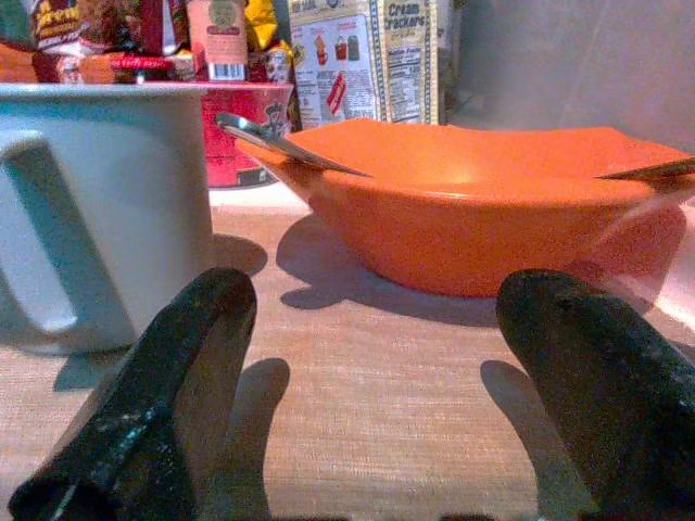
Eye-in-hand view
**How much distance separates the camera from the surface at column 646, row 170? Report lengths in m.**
0.11 m

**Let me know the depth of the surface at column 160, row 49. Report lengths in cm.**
46 cm

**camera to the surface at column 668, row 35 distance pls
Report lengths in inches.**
8 in

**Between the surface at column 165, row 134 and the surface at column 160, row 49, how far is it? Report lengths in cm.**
41 cm

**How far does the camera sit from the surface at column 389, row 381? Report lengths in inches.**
5 in

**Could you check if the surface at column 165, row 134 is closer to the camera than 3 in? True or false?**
false

